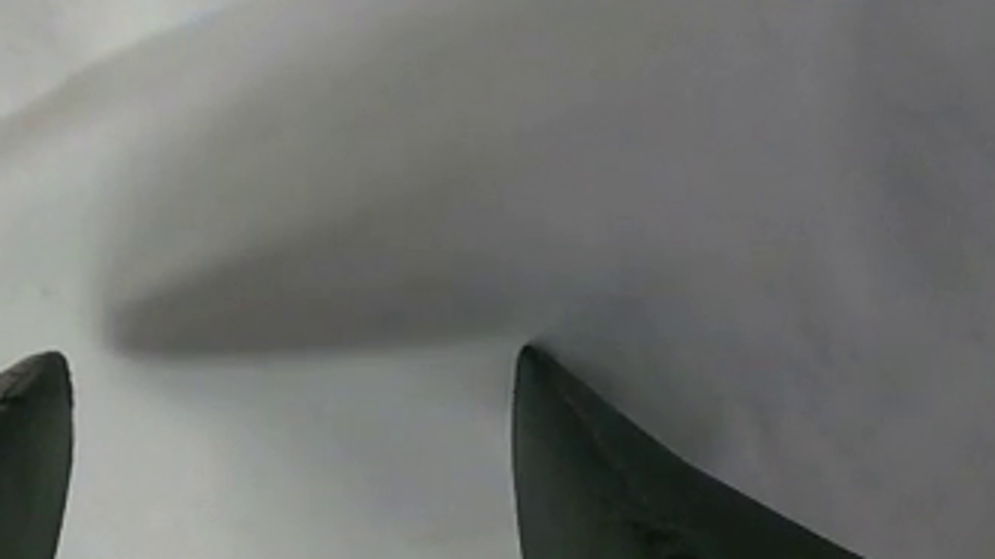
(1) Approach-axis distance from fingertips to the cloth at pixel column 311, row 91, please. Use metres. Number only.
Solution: 0.024
